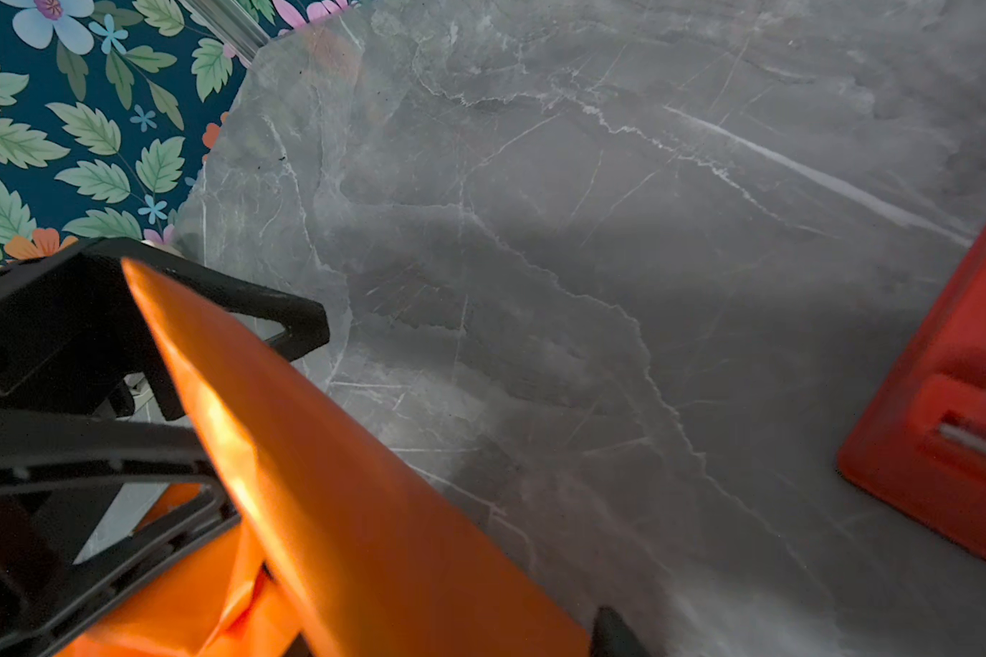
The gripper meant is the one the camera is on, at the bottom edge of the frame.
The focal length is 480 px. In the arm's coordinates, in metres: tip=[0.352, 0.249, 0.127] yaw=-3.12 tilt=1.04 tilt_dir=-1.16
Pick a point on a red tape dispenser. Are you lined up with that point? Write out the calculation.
Red tape dispenser: pixel (982, 444)
Going straight down, the gripper lands at: (455, 634)
Offset right in the picture: about 0.099 m
Offset up in the picture: about 0.035 m
Picture right, in the arm's axes = (cos(yaw), sin(yaw)) = (cos(-3.12), sin(-3.12)) = (-1.000, -0.022)
Picture up, in the arm's axes = (-sin(yaw), cos(yaw)) = (0.022, -1.000)
Move = offset right * picture right + offset up * picture up = 0.099 * (-1.000, -0.022) + 0.035 * (0.022, -1.000) = (-0.098, -0.037) m
Target = tip + move = (0.352, 0.249) + (-0.098, -0.037) = (0.254, 0.212) m
Distance to move = sqrt((-0.098)^2 + (-0.037)^2) = 0.105 m
Lined up (within 0.02 m)? 0.105 >= 0.02, so no
